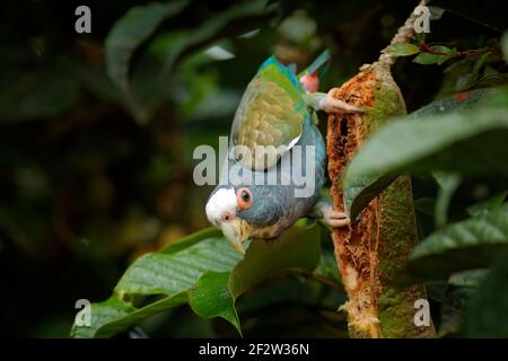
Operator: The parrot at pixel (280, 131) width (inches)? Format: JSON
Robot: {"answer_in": 3.3}
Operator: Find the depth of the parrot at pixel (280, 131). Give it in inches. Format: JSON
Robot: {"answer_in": 38.6}
